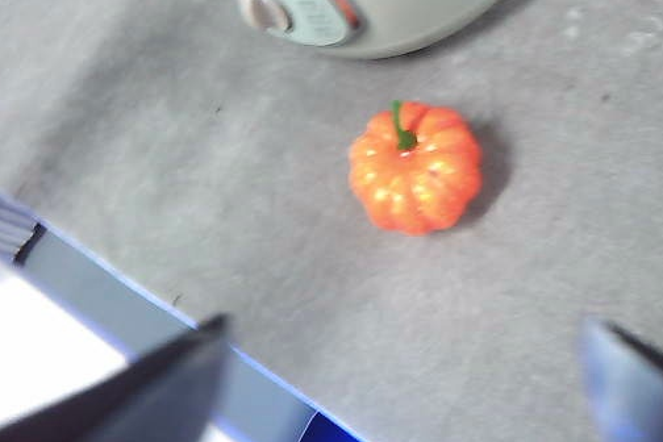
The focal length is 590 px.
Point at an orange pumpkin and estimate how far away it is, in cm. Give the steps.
Pixel: (415, 176)
Endpoints: (415, 103), (415, 234)
Size in pixels = 234 - 103 = 131 px
True size: about 8.0 cm
Depth = focal length * true size / size in pixels = 590 * 8.0 / 131 = 36.0 cm
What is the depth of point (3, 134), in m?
0.56
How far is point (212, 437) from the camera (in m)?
0.38
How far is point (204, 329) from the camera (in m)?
0.12
